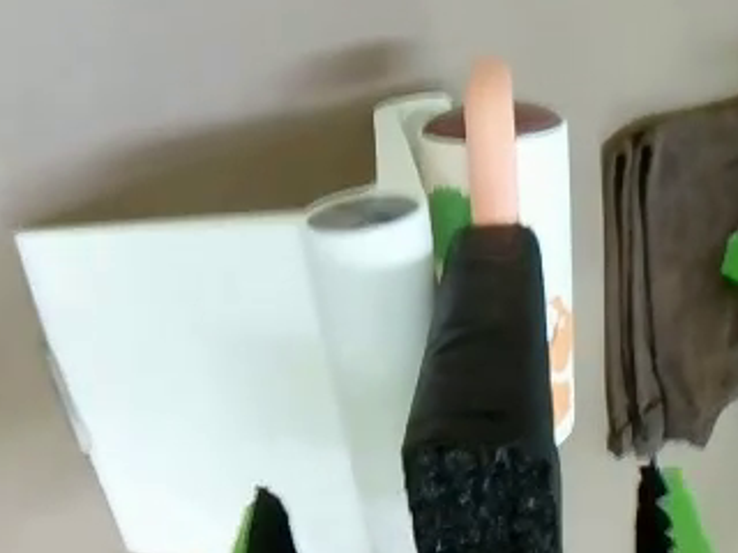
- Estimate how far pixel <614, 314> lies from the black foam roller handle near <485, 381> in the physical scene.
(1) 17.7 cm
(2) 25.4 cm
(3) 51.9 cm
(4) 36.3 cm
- 2
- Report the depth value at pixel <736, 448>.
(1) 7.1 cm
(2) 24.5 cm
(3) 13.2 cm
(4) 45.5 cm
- 4
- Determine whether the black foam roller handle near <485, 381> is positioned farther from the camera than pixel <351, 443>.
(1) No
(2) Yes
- 1
